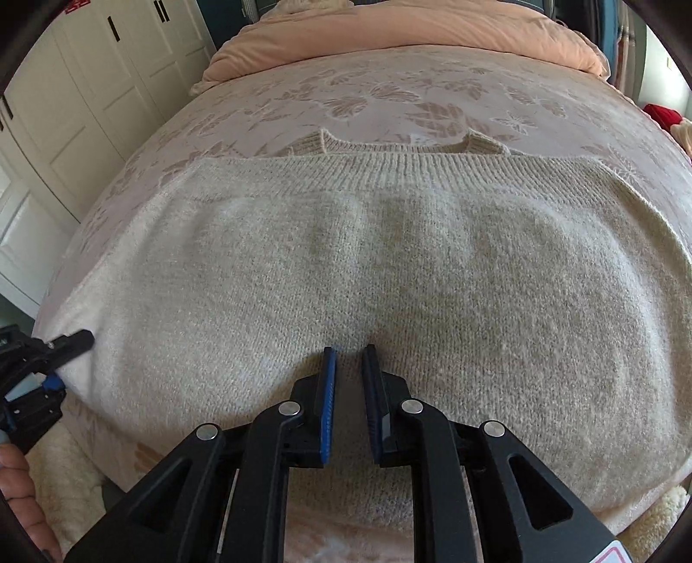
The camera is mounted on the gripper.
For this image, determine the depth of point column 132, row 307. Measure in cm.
About 14.6 centimetres.
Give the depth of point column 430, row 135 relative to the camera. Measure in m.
Estimated at 0.232 metres.
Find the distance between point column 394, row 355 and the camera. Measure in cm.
10.4 centimetres or so.
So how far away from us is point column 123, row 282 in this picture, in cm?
16.2 centimetres.
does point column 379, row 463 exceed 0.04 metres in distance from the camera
yes
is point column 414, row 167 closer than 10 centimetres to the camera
no
